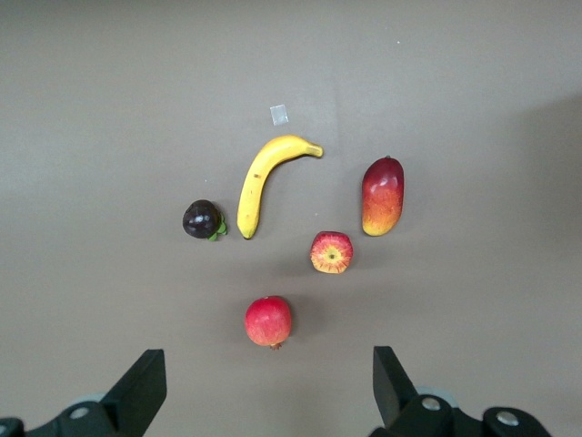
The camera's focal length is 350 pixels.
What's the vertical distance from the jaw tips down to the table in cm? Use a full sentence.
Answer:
The fingertips are 42.9 centimeters off the table.
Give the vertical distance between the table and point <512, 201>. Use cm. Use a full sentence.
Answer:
Measured up from the table, point <512, 201> is at 0.0 centimeters.
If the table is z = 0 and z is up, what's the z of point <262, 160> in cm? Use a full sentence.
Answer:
Relative to the table, the height of point <262, 160> is 3.6 centimeters.
